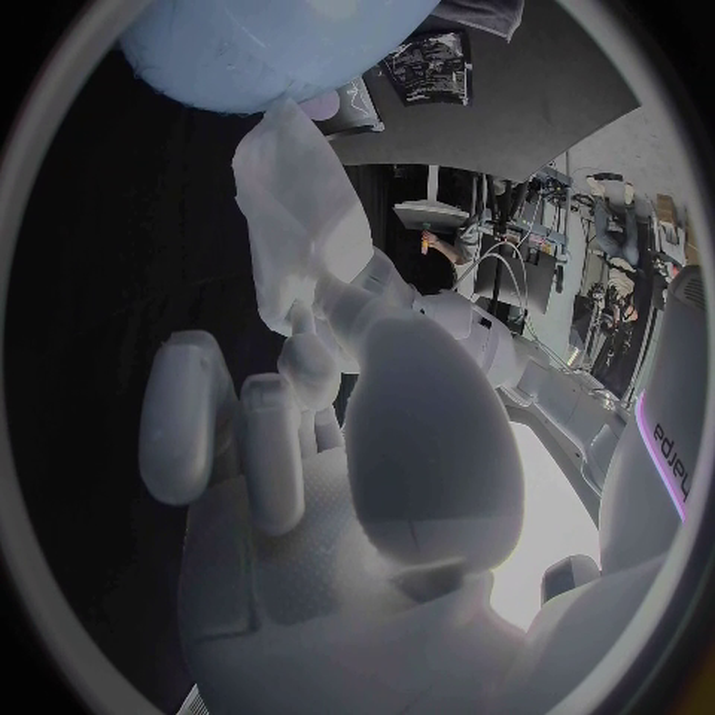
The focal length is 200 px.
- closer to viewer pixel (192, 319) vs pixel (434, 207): pixel (192, 319)
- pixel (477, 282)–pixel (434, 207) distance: 0.555 m
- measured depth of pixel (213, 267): 0.536 m
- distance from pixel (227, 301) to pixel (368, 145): 0.613 m
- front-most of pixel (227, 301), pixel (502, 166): pixel (502, 166)
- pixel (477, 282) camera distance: 1.321 m
